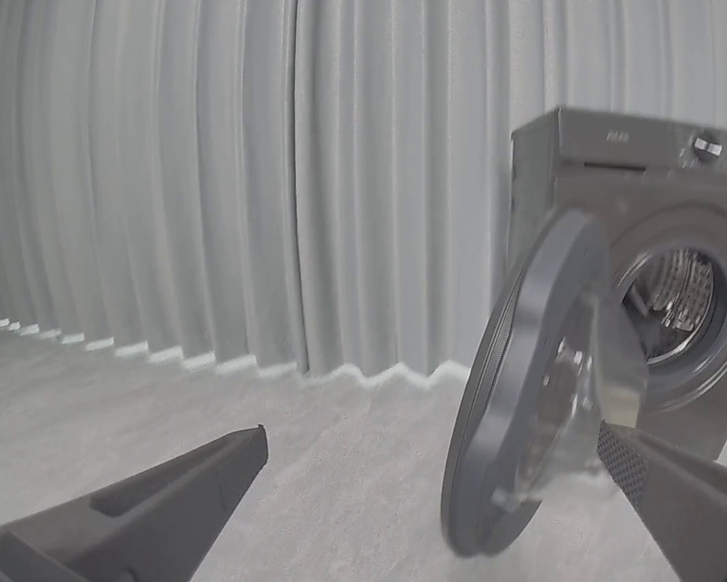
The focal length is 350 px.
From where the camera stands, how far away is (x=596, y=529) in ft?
1.943

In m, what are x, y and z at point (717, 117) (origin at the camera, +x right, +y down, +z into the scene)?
(1.194, -0.576, 0.736)

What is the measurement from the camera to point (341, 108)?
99.9 cm

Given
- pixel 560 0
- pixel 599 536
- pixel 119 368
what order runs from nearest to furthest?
pixel 599 536 → pixel 560 0 → pixel 119 368

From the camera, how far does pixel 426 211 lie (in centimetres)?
104.3

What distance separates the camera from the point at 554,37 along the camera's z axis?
775mm

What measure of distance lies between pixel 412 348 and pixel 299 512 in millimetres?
652

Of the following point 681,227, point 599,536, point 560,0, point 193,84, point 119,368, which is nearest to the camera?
point 681,227

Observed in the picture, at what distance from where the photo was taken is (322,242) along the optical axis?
1155mm

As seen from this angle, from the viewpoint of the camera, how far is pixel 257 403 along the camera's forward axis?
3.826 feet

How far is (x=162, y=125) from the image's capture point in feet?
3.580

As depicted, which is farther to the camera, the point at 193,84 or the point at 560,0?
the point at 193,84

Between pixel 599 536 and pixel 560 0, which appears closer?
pixel 599 536

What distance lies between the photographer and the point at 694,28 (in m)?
0.643

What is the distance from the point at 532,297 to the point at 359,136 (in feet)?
2.912

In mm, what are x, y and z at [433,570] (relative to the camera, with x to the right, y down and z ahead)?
(115, 560, 596)

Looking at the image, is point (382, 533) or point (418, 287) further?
point (418, 287)

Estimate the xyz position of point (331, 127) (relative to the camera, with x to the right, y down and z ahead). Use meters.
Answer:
(-0.111, -0.502, 1.033)

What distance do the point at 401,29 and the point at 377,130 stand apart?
32.2 centimetres

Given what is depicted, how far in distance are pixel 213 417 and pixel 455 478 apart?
1035 millimetres

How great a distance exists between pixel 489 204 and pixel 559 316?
0.796 m

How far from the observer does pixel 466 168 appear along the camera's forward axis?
3.292 ft

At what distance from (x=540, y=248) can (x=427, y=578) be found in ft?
2.212
